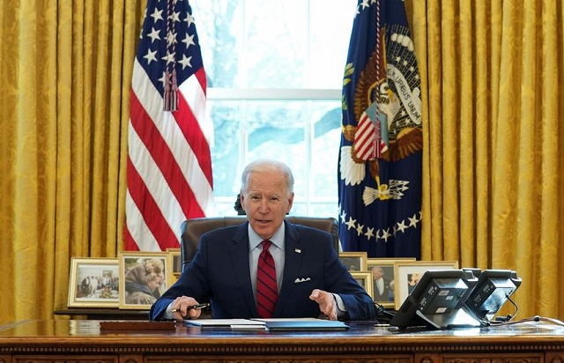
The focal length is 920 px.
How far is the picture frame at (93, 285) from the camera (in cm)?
530.5
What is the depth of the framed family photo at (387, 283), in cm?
536.3
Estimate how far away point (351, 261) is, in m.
5.301
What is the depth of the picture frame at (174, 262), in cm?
528.5
